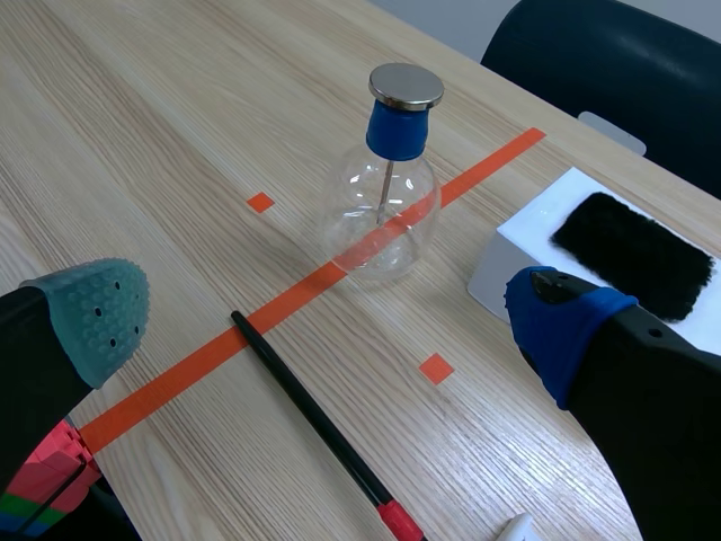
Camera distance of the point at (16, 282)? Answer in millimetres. 333 millimetres
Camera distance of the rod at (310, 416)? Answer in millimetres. 287 millimetres
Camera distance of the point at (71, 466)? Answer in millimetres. 252 millimetres
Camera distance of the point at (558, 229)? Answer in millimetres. 317 millimetres
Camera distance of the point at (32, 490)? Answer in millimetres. 240 millimetres
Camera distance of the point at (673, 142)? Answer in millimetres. 594 millimetres
